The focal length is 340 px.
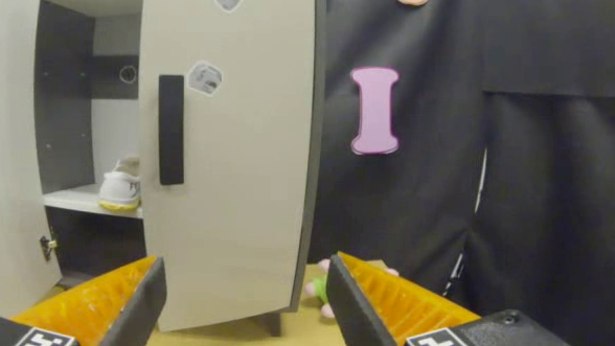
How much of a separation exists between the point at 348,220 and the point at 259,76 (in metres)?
0.81

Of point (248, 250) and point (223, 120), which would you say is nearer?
point (223, 120)

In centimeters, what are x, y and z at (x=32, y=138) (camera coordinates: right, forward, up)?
(-46.7, 43.2, 5.3)

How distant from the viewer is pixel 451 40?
1.01 metres

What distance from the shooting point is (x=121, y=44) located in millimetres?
643

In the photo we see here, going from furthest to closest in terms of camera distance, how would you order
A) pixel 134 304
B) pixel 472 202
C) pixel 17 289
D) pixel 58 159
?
pixel 472 202
pixel 58 159
pixel 17 289
pixel 134 304

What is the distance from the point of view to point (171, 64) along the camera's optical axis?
402mm

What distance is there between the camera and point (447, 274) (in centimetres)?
131.2

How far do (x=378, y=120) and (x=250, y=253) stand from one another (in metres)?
0.70

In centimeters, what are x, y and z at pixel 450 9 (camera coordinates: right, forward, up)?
(54.4, 98.7, 62.1)

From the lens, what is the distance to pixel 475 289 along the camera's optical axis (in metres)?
1.18

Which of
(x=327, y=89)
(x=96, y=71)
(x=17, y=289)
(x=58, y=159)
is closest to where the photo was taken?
(x=17, y=289)

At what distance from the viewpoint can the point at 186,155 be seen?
1.477 feet

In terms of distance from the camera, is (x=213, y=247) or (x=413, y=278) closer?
(x=213, y=247)

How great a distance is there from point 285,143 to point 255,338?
0.47 meters

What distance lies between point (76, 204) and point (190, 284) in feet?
0.85

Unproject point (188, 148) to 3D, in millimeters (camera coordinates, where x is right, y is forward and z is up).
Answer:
(-166, 448, 37)

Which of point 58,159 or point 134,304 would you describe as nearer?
point 134,304

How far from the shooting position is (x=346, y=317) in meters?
0.12

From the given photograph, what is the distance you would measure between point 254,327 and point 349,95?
794 mm

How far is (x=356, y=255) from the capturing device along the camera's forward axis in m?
1.20

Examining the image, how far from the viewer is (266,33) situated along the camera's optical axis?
0.43 metres

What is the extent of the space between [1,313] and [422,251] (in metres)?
1.30
